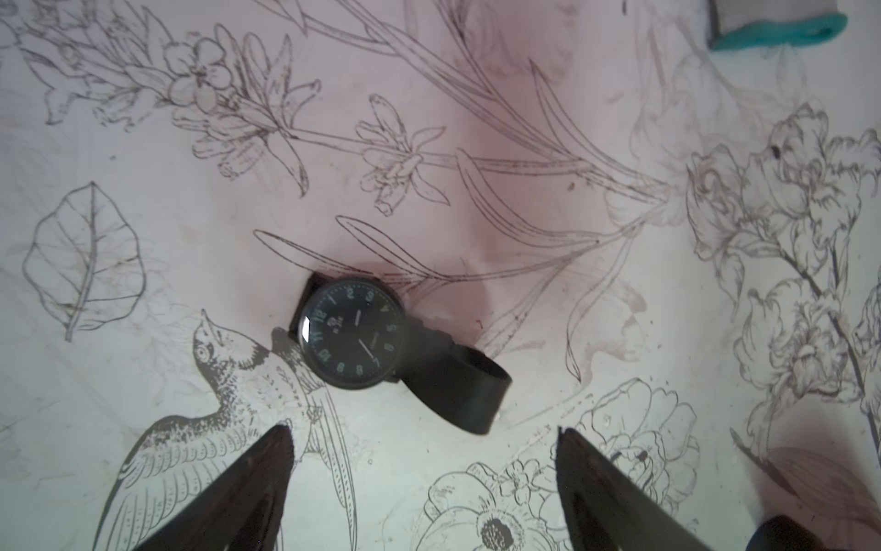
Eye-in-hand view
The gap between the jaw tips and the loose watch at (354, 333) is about 4.2 cm.
